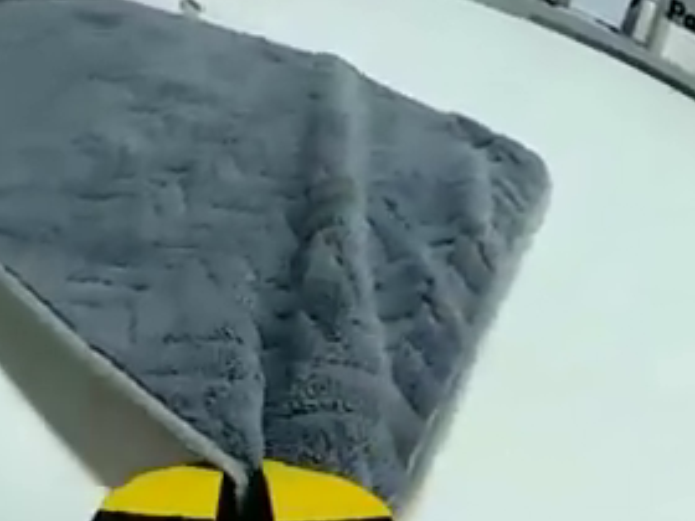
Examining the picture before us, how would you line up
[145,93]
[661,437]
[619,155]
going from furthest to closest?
[619,155], [145,93], [661,437]

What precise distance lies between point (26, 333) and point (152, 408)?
5.6 cm

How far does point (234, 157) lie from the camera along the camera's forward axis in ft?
0.788

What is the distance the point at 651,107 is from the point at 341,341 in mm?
688

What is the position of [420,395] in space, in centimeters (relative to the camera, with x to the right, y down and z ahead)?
(2.4, 4.2, 15.8)

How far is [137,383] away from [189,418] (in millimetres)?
19

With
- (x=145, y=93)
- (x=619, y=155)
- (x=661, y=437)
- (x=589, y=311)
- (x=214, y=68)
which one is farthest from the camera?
(x=619, y=155)

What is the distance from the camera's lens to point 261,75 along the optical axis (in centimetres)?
33.2

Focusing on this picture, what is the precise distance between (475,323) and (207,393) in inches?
4.18

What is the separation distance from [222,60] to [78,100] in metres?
0.119

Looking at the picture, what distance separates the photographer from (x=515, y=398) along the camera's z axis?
0.181 m

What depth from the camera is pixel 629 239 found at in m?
0.299

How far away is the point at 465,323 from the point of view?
190mm

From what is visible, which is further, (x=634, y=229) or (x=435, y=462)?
(x=634, y=229)

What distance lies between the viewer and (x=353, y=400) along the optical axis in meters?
0.144

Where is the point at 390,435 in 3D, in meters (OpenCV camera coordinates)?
(0.013, 0.049, 0.142)

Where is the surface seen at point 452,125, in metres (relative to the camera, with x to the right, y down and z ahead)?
(0.072, -0.087, 0.335)

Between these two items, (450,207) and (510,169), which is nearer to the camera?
(450,207)

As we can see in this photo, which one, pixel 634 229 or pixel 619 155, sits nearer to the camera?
pixel 634 229

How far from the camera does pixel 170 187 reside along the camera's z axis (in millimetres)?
211

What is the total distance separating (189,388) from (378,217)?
11.9cm

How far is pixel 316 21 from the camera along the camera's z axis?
0.533 metres

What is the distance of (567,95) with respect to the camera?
0.537 m
